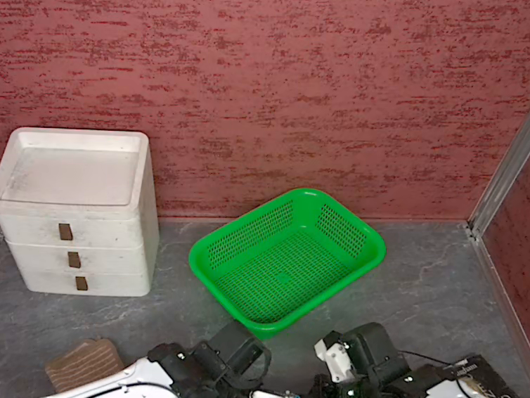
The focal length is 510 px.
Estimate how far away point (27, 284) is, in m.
1.09
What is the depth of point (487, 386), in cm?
94.5
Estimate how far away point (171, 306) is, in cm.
108.3
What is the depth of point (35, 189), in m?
0.95
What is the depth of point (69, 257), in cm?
99.6
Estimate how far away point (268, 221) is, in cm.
115.2
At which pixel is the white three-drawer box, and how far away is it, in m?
(77, 210), 0.903 m
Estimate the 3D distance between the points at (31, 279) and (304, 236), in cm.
62.0
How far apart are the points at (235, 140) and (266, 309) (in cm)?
36.8
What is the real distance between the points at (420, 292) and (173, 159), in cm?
61.6
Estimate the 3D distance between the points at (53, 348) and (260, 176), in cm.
58.5
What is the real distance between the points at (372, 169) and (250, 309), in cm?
42.9
